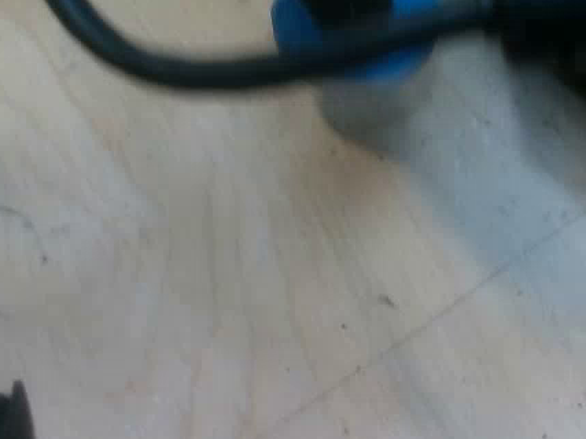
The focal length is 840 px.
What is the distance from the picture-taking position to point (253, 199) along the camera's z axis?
0.261 m

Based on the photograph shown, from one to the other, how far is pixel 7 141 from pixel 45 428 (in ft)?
0.351

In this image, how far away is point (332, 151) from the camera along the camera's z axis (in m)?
0.269

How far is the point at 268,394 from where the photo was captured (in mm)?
221

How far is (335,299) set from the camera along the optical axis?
0.774 feet

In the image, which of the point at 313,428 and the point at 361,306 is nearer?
the point at 313,428

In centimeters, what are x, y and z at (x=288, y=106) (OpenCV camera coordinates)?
(-0.1, -3.8, 28.3)

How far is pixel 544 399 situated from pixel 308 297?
7.1cm

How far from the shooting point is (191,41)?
0.308m

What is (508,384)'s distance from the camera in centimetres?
21.3

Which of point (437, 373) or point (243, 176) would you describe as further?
point (243, 176)

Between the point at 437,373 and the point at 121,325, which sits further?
the point at 121,325

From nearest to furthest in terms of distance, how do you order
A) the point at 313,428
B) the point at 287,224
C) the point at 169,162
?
the point at 313,428
the point at 287,224
the point at 169,162

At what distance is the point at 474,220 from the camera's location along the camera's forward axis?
0.246 meters

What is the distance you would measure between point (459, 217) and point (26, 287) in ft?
0.422

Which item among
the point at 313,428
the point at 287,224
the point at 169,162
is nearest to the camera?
the point at 313,428

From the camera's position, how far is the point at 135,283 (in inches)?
9.75

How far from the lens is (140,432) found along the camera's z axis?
21.9 centimetres

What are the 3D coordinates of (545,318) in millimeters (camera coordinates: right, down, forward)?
(69, 27, 224)

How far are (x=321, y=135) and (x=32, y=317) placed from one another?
0.104m

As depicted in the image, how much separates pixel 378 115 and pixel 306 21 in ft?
0.163

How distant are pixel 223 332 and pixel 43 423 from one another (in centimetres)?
5.2

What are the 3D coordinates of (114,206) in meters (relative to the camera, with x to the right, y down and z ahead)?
(-0.055, -0.004, 0.266)
